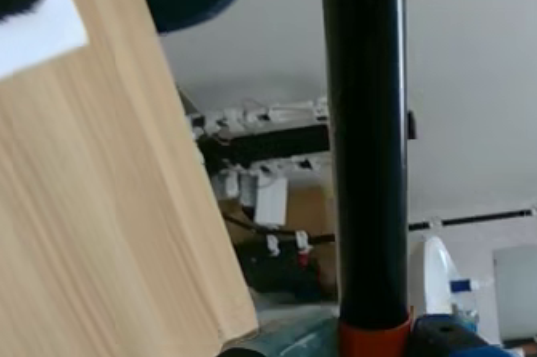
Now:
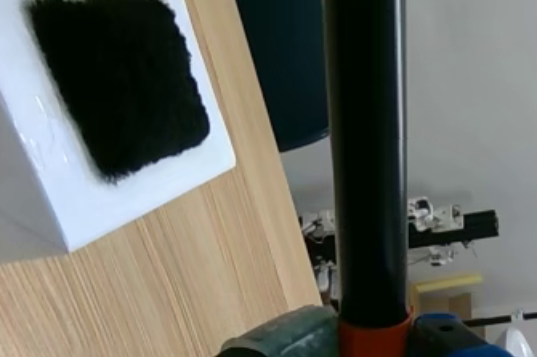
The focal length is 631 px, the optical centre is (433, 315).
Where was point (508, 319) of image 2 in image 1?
[426, 225]
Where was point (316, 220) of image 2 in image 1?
[220, 119]
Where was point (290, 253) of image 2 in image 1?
[179, 156]
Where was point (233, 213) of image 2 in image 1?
[101, 104]
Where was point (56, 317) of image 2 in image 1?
out of view
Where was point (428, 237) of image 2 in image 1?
hidden
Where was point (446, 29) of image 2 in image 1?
out of view
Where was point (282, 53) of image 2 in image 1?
out of view
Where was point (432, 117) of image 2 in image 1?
hidden
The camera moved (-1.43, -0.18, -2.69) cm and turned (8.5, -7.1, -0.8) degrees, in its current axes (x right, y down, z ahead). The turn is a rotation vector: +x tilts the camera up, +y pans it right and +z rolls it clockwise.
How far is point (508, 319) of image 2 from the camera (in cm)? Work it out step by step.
Match in image 1: (426, 225)
Lens distortion: small
Without the rotation = (426, 225) rotated by (-8.5, 7.1, 0.8) degrees = (505, 320)
Disparity in x = 505 - 508 = -3 px, too small to triangulate
Depth ≈ 181.5 cm
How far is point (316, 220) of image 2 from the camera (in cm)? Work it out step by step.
Match in image 1: (220, 119)
Lens distortion: small
Without the rotation = (220, 119) rotated by (-8.5, 7.1, 0.8) degrees = (312, 220)
Disparity in x = 312 - 316 = -4 px, too small to triangulate
Depth ≈ 197.7 cm
